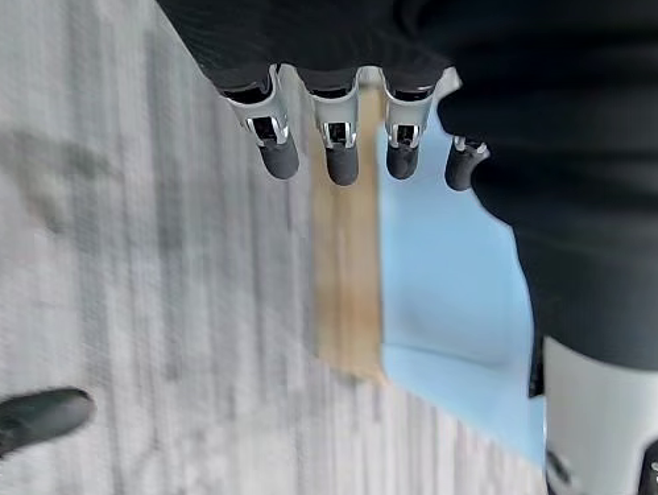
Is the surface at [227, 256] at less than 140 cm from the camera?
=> yes
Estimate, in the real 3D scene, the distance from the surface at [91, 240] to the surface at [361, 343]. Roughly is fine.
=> around 40 cm
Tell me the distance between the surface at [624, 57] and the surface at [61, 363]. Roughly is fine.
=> around 62 cm
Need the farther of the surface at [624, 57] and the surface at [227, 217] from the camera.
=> the surface at [227, 217]
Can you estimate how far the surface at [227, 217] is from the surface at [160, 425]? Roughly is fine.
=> around 31 cm
